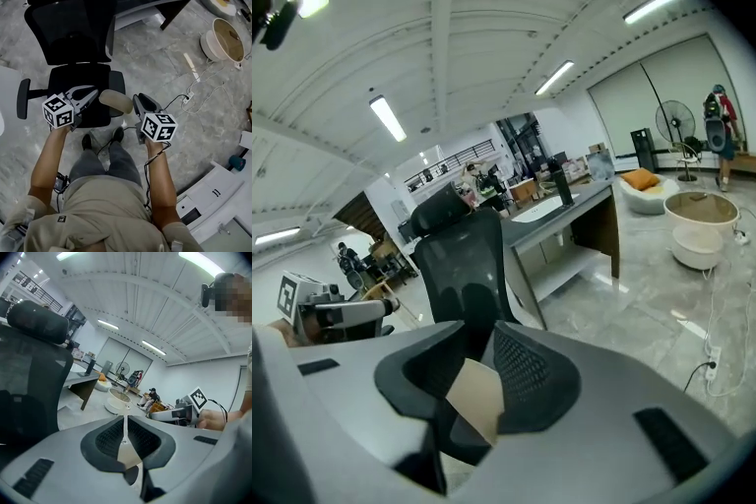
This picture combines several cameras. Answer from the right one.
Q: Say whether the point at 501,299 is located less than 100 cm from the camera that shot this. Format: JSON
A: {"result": true}
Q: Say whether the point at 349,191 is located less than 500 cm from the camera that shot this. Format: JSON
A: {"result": true}
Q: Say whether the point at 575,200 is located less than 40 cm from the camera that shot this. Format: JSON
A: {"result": false}
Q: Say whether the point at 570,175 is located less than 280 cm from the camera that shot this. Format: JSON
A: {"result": false}
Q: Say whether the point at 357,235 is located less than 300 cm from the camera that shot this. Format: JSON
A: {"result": false}
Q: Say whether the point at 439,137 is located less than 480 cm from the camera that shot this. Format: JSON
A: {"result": true}
